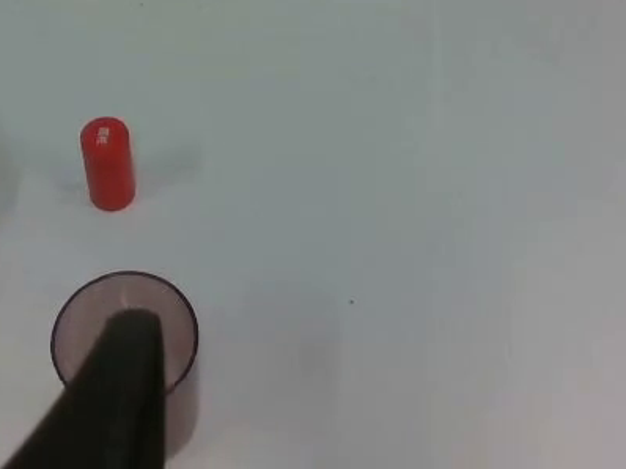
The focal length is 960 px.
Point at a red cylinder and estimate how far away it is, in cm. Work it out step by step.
Location: (107, 155)
Opposite edges: (85, 166), (132, 161)
Size in pixels = √((132 - 85)² + (166 - 161)²) = 47 px
Actual size ≈ 2.8 cm
Distance from the camera = focal length × actual size / size in pixels = 960 × 2.8 / 47 = 57.2 cm
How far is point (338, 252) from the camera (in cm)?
58.7
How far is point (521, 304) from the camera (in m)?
0.56
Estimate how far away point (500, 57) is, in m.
0.69
